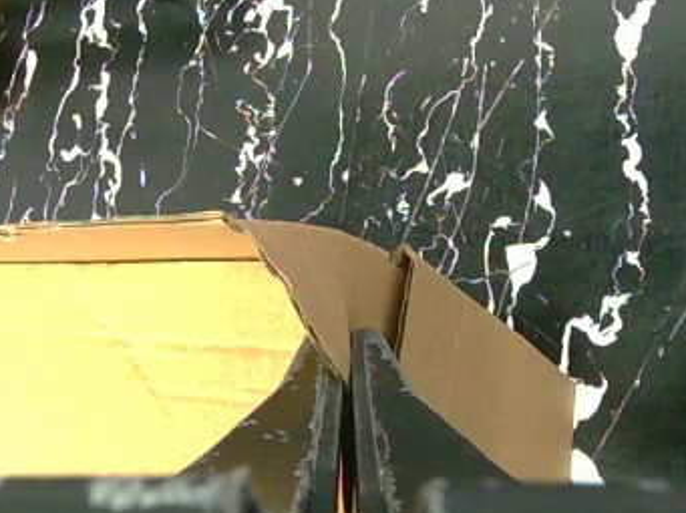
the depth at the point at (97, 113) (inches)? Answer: 18.4 in
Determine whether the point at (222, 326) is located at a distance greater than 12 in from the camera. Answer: No
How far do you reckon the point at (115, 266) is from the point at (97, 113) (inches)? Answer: 11.3 in
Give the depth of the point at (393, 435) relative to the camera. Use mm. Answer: 93 mm
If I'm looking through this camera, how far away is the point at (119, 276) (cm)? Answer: 20.6 cm
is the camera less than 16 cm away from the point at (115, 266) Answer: No
